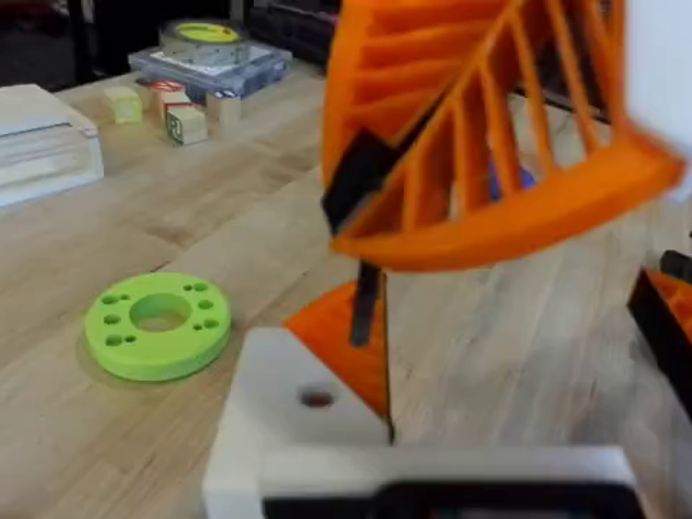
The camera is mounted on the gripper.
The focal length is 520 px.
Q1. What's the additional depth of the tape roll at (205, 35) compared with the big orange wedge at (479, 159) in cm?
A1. 60.2cm.

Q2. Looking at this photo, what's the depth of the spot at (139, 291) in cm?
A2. 37.1cm.

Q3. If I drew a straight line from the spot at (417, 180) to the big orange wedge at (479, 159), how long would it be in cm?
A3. 1.4cm.

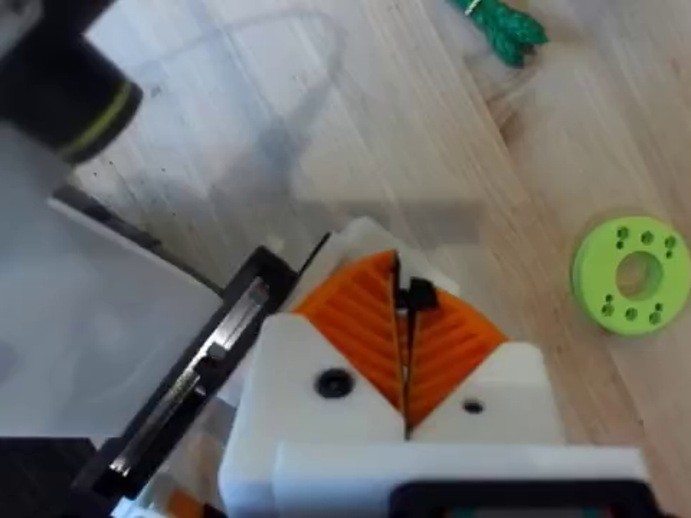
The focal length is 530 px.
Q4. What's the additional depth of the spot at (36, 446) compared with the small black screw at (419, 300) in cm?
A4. 113.1cm.

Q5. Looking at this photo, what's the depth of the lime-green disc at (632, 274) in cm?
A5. 38.4cm.

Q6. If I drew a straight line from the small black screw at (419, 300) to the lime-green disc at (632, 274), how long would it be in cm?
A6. 28.0cm.

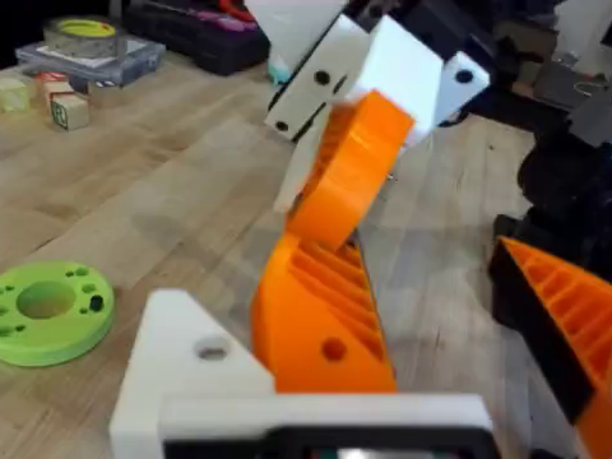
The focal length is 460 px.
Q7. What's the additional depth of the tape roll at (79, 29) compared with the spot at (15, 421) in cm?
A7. 39.3cm.

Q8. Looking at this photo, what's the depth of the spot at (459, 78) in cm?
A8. 20.9cm.

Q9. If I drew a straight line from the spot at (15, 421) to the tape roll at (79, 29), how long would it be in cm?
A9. 58.4cm.

